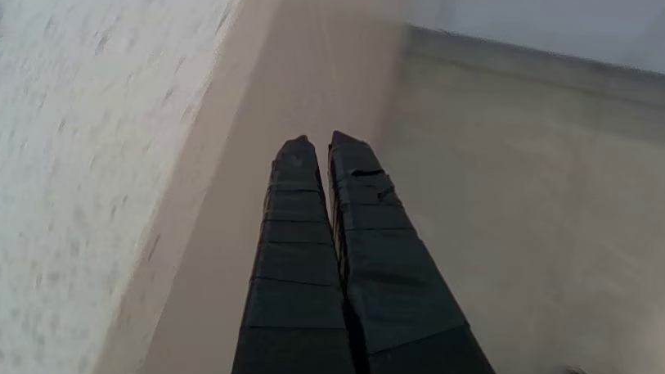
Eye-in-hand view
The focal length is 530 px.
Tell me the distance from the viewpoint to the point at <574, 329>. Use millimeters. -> 928 millimeters.
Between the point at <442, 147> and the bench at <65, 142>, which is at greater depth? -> The point at <442, 147>.
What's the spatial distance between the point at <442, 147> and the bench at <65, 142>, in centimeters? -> 87.7 centimeters.
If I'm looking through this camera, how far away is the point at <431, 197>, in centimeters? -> 98.4 centimeters.
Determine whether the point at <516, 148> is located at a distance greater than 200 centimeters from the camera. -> No.
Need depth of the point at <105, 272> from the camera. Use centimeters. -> 16.4 centimeters.
